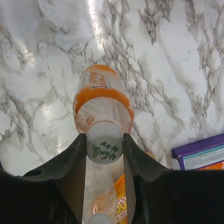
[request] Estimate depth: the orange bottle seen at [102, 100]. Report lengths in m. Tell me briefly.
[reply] It's 0.174 meters away.
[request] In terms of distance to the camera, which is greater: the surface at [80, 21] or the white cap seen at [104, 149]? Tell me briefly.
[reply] the surface at [80, 21]
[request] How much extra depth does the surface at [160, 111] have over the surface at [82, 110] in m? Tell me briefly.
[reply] The surface at [160, 111] sits 0.243 meters further back.
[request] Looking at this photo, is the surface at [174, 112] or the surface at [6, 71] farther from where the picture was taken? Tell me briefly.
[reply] I think the surface at [174, 112].
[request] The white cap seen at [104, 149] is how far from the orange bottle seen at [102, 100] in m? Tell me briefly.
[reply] Close to 0.075 meters.
